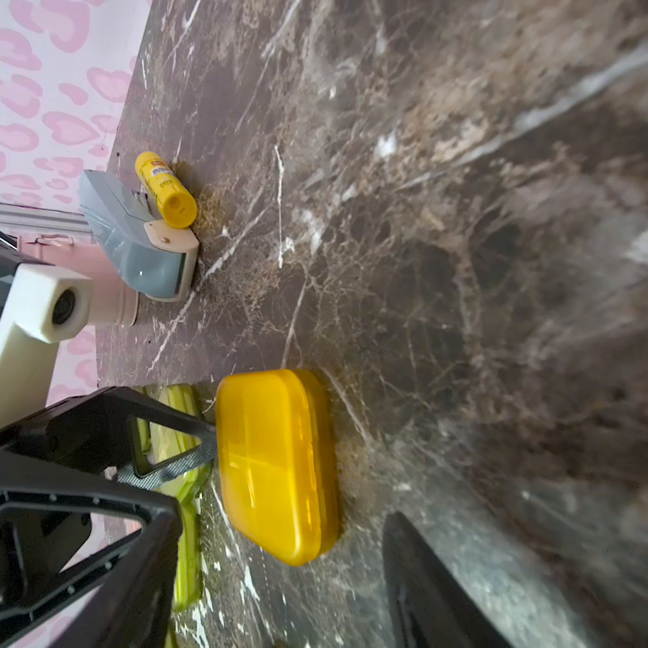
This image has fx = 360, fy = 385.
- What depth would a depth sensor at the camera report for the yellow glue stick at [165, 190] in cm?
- 26 centimetres
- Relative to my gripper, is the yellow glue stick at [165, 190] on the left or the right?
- left
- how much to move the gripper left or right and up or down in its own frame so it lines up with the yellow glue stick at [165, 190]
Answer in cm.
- 8 centimetres to the left, then 5 centimetres up
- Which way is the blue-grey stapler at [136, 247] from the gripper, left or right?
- left
